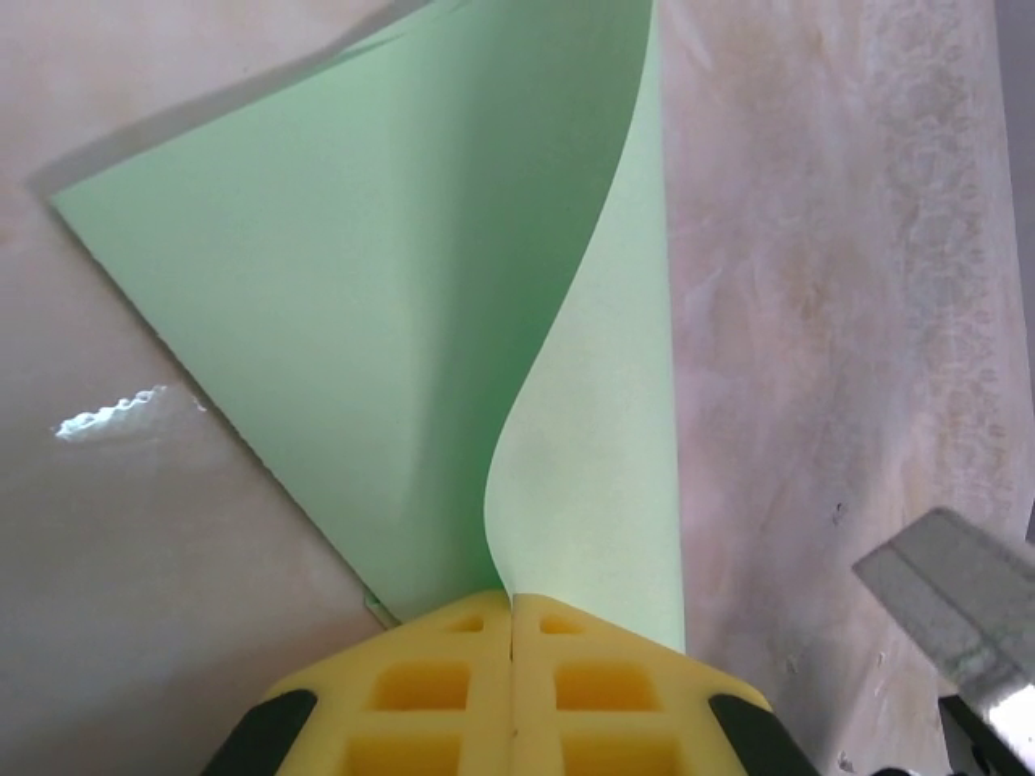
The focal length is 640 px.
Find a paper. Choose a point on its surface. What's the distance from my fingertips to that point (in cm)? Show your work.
Where the fingertips would meet: pixel (512, 625), depth ≈ 9.4 cm
Paper: pixel (353, 251), depth ≈ 8.3 cm
Ahead = object depth - fingertip depth = 8.3 - 9.4 = -1.1 cm
Right of the fingertips ≈ -2.1 cm
Down from the fingertips ≈ -5.3 cm
Straight-line distance = √(ahead² + right² + down²) = √((-1.1)² + (-2.1)² + (-5.3)²) = 5.8 cm
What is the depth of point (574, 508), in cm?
11.1
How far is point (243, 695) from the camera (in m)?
0.07
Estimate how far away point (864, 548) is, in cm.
22.3
